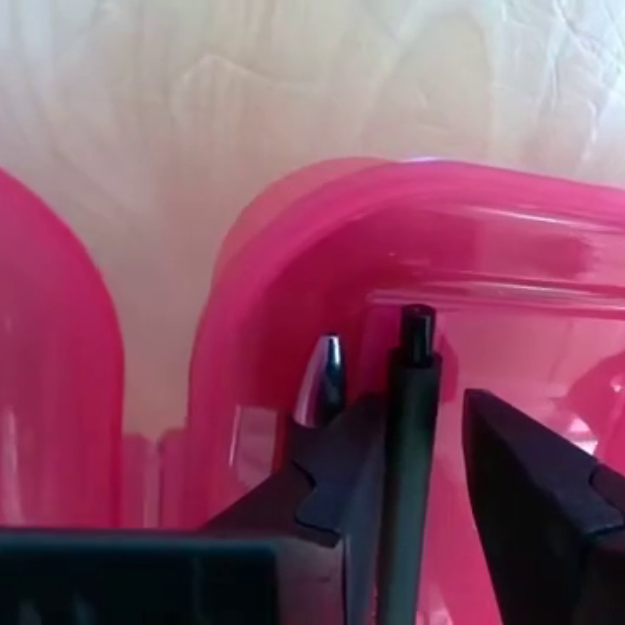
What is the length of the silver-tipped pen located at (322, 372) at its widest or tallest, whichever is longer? roughly 0.016 metres
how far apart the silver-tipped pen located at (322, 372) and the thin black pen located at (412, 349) roughly 0.017 metres
